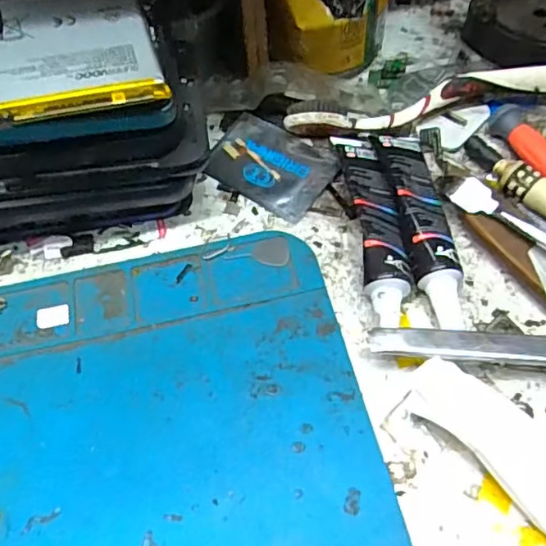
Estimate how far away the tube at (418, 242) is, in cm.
23.8
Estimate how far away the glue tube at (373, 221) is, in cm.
23.9
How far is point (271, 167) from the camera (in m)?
0.267
